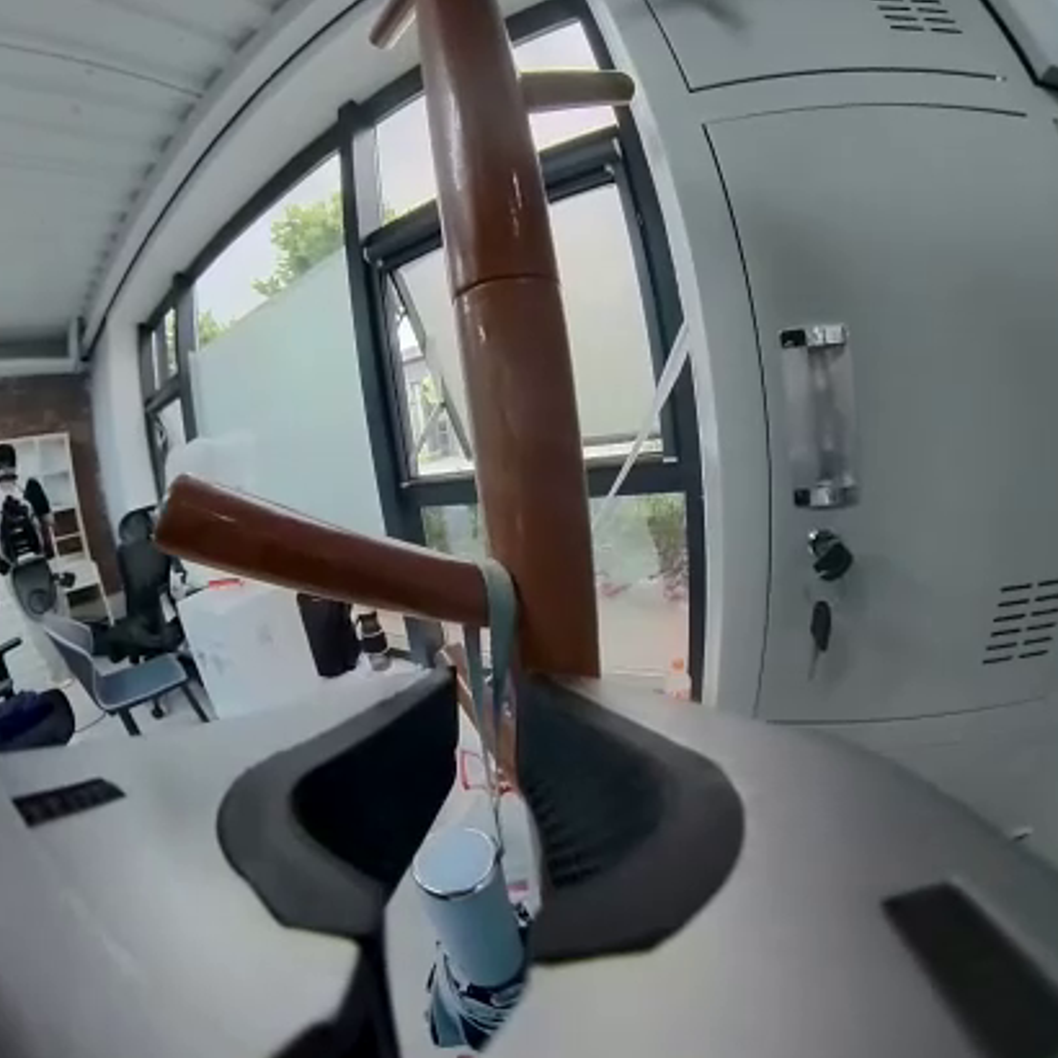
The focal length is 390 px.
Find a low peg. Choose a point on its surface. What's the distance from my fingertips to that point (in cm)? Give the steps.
Where the fingertips would meet: pixel (461, 666), depth ~ 10.7 cm
Low peg: pixel (310, 548), depth ~ 7.8 cm
Ahead = object depth - fingertip depth = 7.8 - 10.7 = -2.9 cm
Right of the fingertips ~ -3.0 cm
Down from the fingertips ~ -3.9 cm
Distance = sqrt(ahead**2 + right**2 + down**2) = sqrt((-2.9)**2 + (-3.0)**2 + (-3.9)**2) = 5.7 cm
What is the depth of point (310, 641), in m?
1.428
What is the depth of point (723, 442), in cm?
22.0
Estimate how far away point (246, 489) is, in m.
1.126
